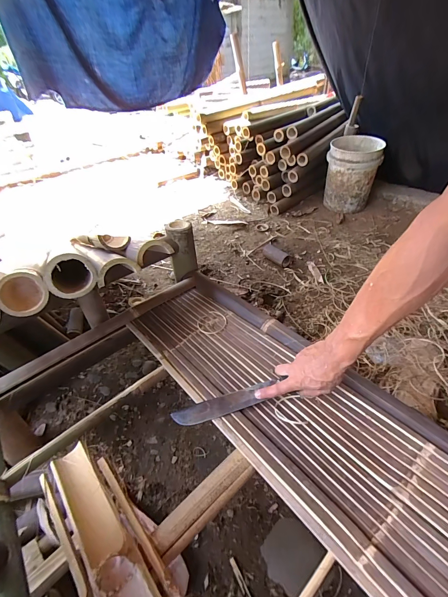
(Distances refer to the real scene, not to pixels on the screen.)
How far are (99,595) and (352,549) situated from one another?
1.047 feet

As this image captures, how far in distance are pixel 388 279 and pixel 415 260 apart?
0.039 metres

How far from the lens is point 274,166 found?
1844 mm

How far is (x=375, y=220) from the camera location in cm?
175.0

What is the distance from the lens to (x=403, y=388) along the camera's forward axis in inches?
33.74

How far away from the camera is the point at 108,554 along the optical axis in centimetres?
38.0

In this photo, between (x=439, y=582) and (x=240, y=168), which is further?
(x=240, y=168)

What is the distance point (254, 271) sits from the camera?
1.454 metres

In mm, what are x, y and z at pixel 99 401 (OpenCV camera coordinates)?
(-407, 339, 958)

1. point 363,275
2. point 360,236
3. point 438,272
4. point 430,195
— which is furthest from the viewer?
point 430,195

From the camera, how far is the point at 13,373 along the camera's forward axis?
2.162ft

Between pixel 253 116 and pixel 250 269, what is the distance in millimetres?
1194

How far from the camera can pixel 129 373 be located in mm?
1032

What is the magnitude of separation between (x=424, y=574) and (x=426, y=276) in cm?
36.1

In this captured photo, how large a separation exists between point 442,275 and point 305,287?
1008 millimetres

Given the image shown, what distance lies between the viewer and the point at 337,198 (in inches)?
69.52

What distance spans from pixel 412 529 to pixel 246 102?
95.27 inches

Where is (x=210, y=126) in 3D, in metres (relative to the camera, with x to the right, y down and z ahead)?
(-0.092, -1.206, 2.050)

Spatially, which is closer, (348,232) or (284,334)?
(284,334)

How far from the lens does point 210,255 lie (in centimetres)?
159.6

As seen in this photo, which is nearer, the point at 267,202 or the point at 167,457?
the point at 167,457

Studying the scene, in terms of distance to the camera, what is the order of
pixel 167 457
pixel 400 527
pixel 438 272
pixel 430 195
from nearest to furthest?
pixel 438 272
pixel 400 527
pixel 167 457
pixel 430 195

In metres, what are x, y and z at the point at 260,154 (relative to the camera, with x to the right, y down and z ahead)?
(0.233, -0.911, 1.843)
